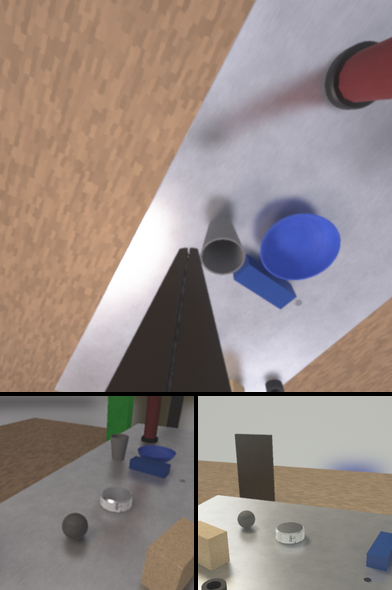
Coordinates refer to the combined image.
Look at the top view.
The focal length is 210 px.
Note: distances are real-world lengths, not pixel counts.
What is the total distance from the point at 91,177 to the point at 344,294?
4.795ft

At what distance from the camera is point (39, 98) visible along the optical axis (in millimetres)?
1280

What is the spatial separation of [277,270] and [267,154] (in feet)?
0.79

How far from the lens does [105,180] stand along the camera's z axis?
1.43 metres

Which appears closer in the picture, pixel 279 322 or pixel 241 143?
pixel 241 143

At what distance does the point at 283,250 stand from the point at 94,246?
5.119 feet

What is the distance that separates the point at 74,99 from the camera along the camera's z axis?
1.26 meters

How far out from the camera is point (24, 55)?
1.21 metres

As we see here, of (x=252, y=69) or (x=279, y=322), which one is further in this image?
(x=279, y=322)

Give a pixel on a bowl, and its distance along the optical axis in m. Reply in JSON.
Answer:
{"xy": [300, 246], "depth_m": 0.419}

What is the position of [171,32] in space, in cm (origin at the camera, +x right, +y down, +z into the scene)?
(-11.4, -84.4, 109.4)

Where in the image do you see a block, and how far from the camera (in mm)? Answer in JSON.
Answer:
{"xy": [265, 283], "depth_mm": 421}

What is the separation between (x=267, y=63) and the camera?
313 millimetres

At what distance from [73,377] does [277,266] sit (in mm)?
719

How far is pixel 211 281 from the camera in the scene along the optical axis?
47.7 centimetres

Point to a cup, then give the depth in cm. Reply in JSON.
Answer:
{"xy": [222, 251], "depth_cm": 39.6}

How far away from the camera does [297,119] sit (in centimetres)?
33.6

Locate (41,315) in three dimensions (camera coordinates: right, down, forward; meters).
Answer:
(-1.369, 1.084, 1.966)

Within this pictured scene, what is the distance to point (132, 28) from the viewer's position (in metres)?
1.11
